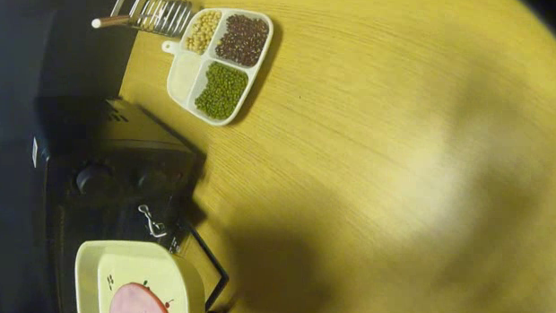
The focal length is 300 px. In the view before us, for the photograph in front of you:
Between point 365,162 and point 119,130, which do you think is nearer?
point 365,162

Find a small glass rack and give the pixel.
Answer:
(151, 12)

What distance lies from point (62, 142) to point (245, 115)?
193 mm

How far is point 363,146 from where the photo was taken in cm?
23.1

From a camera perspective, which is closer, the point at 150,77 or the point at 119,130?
the point at 119,130

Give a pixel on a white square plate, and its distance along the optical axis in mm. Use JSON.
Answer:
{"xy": [92, 289], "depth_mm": 178}

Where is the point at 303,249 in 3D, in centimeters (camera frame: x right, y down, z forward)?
(2.7, 9.7, 25.9)

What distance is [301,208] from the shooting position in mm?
264

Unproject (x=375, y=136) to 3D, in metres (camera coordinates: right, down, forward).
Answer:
(0.079, -0.021, 0.225)

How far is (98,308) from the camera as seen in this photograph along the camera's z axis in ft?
0.576

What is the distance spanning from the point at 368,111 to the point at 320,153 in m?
0.061

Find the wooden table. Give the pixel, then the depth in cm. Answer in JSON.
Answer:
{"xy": [420, 164], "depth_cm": 20.1}

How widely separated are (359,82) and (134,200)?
270 millimetres

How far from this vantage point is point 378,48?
21.9cm

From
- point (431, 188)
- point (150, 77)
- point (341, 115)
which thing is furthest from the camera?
point (150, 77)

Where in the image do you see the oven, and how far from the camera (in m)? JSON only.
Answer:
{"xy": [110, 182], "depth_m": 0.247}

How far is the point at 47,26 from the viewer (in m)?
0.345

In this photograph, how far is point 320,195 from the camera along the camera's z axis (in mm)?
252

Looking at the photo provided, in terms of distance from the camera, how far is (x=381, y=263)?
0.692 feet

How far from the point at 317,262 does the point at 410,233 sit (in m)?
0.096

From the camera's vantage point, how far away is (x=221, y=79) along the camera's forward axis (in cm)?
31.5
